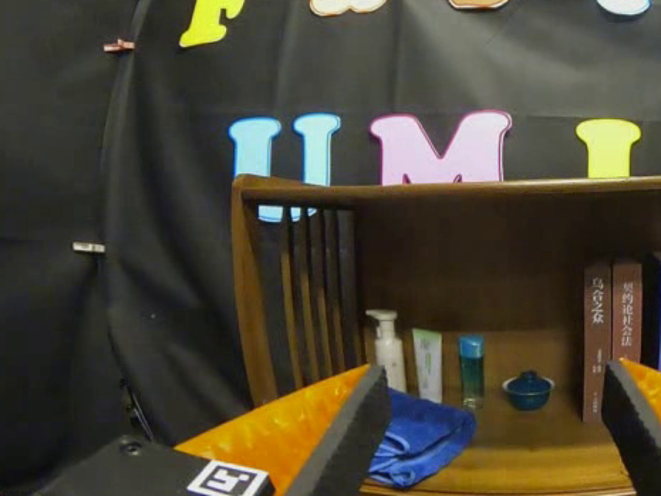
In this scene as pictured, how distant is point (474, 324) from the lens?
743 millimetres

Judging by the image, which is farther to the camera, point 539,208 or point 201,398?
point 201,398

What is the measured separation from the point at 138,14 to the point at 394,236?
1352mm

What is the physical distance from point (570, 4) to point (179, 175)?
3.913ft

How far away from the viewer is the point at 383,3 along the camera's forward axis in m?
1.077

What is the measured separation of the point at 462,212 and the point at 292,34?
0.820 m

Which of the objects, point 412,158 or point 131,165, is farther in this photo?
point 131,165

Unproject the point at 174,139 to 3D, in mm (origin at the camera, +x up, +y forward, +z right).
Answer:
(333, 1301, -483)

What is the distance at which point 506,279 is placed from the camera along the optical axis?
71.0 centimetres

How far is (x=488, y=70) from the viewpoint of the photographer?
0.976 meters

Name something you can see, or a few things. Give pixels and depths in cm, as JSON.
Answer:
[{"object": "countertop", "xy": [540, 461], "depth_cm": 47.4}, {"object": "pump bottle", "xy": [385, 348], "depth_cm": 70.6}, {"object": "blue cloth", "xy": [425, 439], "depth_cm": 49.1}, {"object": "blue bowl", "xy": [529, 391], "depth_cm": 60.7}]

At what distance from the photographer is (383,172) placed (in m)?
1.084

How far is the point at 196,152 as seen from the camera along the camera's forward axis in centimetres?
128.8

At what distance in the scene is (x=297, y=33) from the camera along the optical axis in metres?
1.168

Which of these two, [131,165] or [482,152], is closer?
[482,152]

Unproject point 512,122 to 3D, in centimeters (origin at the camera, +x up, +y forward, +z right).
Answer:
(32.5, 95.9, 40.5)

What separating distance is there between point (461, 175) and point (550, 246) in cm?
38.6

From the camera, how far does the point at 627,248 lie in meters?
0.612
